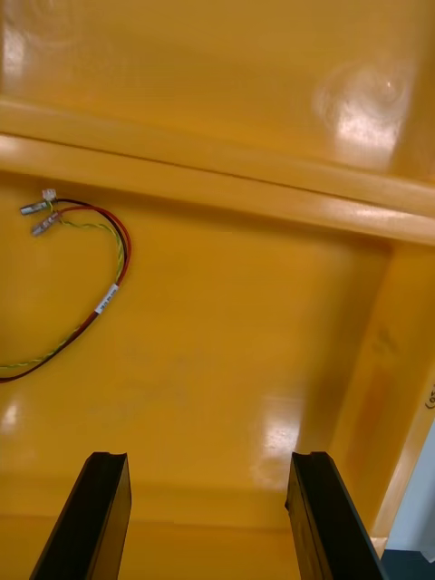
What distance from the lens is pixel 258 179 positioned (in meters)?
0.17

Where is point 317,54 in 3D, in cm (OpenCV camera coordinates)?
(6.6, -14.5, 21.8)

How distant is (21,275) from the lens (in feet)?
0.77

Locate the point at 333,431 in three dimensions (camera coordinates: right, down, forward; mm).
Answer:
(104, 120, 300)

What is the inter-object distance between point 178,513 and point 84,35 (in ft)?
1.17

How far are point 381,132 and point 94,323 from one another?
0.767 ft

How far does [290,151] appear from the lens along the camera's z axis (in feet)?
0.76

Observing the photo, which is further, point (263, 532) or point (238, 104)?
point (263, 532)

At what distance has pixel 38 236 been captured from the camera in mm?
230

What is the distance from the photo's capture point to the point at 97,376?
26.2 cm

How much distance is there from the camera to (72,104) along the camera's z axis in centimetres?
21.2

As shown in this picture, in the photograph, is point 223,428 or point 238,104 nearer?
point 238,104

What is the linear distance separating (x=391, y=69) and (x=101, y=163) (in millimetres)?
195

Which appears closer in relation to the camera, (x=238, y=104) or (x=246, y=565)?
(x=238, y=104)

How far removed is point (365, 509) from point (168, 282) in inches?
8.52

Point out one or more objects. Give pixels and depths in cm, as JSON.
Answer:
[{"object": "yellow bin", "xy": [272, 272], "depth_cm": 25.4}]

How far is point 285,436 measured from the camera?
29.6 cm

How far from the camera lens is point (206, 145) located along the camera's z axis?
16.6 centimetres
